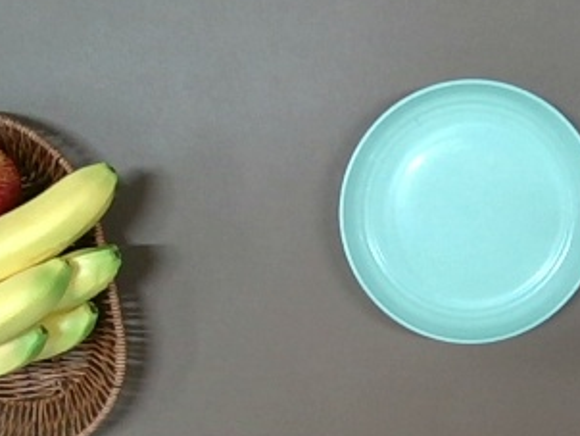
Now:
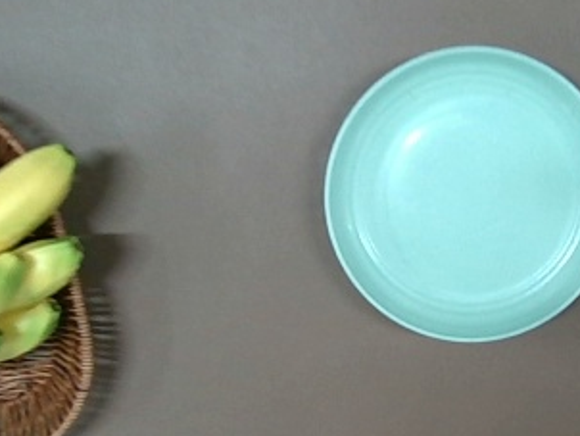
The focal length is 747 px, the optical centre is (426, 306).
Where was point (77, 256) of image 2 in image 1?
[116, 263]
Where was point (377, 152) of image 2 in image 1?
[386, 172]
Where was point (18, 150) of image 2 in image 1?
[66, 168]
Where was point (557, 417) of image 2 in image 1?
[549, 415]
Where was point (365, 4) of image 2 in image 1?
[377, 42]
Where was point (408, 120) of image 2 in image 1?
[414, 144]
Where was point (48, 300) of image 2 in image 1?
[89, 303]
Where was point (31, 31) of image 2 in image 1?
[79, 64]
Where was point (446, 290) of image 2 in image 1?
[447, 297]
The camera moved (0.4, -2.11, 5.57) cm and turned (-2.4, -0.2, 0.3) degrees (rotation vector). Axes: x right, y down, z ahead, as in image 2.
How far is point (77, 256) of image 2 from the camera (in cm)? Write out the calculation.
In image 1: (116, 263)
Lens distortion: small
Corrected for the turn = (116, 263) rotated by (2.4, 0.2, -0.3) degrees = (118, 233)
Disparity in x = 118 - 77 = 41 px
Pixels from centre = 118 - 426 = -308 px
Depth = (focal length * move right - pixels from centre * move ahead) / disparity = (747 * 0.4 - (-308) * 5.57) / 41 = (298.8 - (-1715.56)) / 41 = 2014.36 / 41 = 49.1 cm
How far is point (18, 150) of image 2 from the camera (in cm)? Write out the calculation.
In image 1: (66, 168)
Lens distortion: small
Corrected for the turn = (66, 168) rotated by (2.4, 0.2, -0.3) degrees = (65, 138)
Disparity in x = 65 - 18 = 47 px
Pixels from centre = 65 - 426 = -361 px
Depth = (focal length * move right - pixels from centre * move ahead) / disparity = (747 * 0.4 - (-361) * 5.57) / 47 = (298.8 - (-2010.77)) / 47 = 2309.57 / 47 = 49.1 cm
